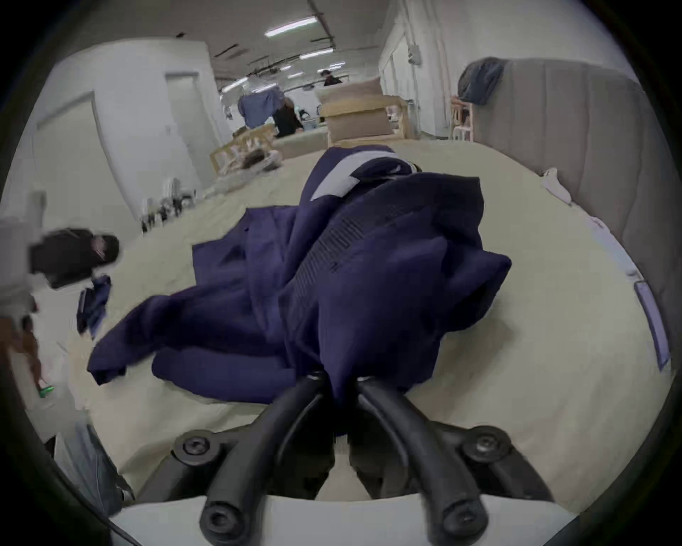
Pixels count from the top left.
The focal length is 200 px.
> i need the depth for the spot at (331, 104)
906 millimeters
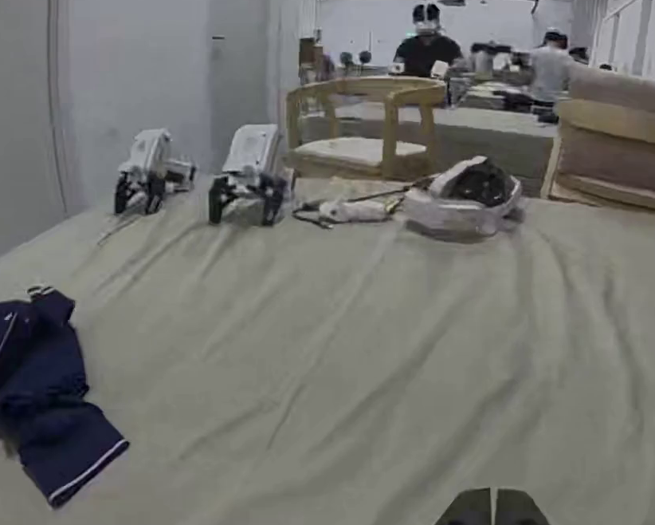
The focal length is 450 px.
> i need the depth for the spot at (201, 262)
743 millimeters
